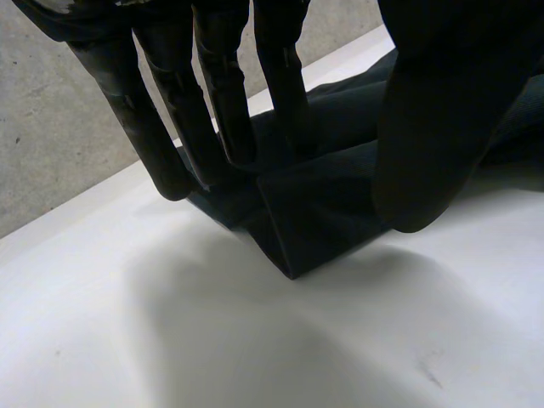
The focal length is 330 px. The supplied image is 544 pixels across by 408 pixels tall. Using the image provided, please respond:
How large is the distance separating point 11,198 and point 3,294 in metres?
0.264

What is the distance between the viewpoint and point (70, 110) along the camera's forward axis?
1.536ft

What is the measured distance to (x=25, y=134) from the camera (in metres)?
0.444

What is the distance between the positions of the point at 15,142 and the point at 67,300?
1.142 ft

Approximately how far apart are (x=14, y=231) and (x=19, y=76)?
0.680 ft

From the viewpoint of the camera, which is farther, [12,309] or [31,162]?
[31,162]

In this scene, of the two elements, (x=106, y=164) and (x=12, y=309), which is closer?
(x=12, y=309)

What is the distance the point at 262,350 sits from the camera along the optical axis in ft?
0.429

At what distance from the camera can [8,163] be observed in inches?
17.25

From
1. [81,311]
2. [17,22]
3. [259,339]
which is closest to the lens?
[259,339]

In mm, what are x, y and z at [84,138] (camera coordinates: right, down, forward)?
(-275, -99, 484)

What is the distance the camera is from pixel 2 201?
1.448ft

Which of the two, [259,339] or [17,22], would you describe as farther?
[17,22]

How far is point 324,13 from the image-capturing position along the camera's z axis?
0.691 m

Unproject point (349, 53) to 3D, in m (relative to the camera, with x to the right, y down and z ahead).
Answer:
(0.139, -0.278, 0.599)

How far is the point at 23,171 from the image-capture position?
449 mm

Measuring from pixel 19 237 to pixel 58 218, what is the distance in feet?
0.149

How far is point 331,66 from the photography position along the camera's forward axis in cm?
55.0

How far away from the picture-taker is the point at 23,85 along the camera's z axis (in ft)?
1.423

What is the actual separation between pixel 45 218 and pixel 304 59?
1.782 ft

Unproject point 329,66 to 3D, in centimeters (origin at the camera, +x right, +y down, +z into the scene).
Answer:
(9.5, -23.6, 55.9)

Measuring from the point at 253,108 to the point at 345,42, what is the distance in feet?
1.181

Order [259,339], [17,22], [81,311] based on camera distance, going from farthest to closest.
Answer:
[17,22], [81,311], [259,339]
